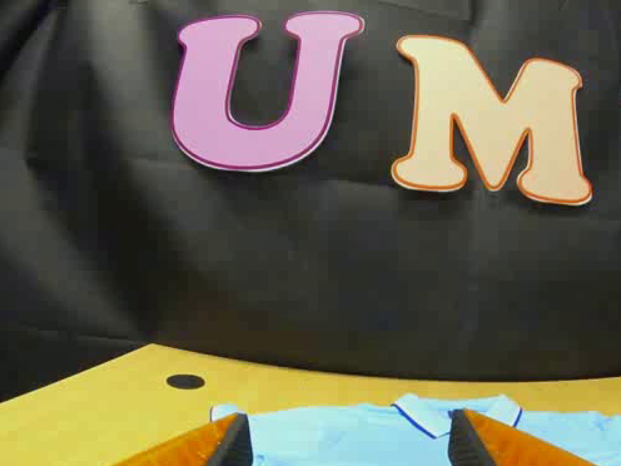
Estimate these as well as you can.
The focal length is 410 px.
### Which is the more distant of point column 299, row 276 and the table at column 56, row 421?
Point column 299, row 276.

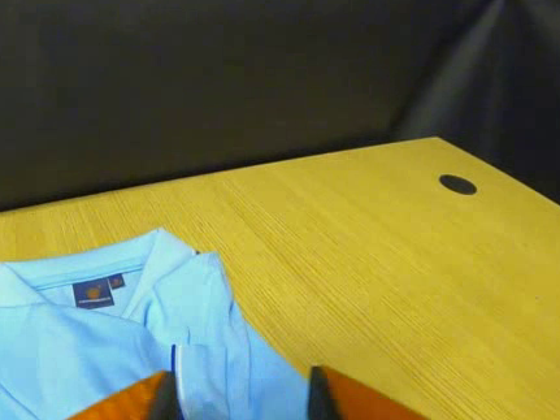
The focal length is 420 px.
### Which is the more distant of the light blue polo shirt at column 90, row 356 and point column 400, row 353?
Point column 400, row 353.

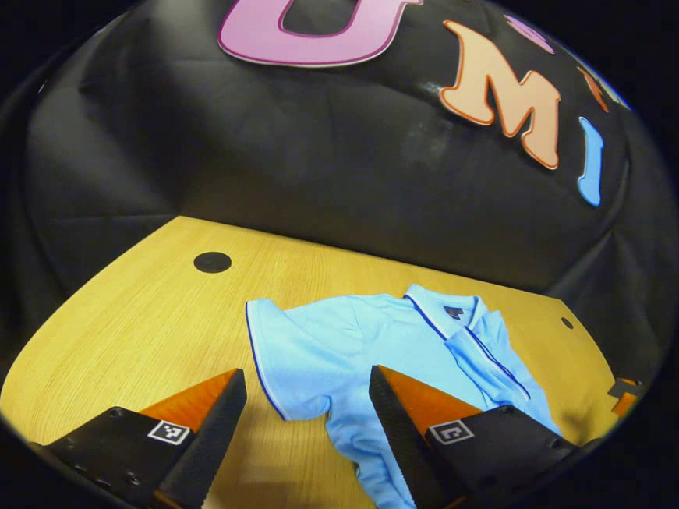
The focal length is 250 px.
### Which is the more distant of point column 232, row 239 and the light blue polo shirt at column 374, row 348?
Point column 232, row 239.

